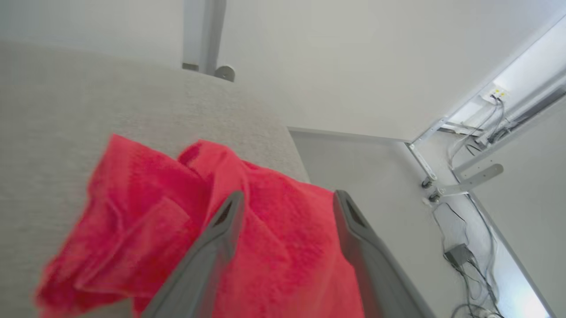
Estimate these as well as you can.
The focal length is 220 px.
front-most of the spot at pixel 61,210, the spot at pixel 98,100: the spot at pixel 61,210
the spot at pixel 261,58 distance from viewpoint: 18.3 inches
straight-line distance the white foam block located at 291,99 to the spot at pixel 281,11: no white foam block in this image
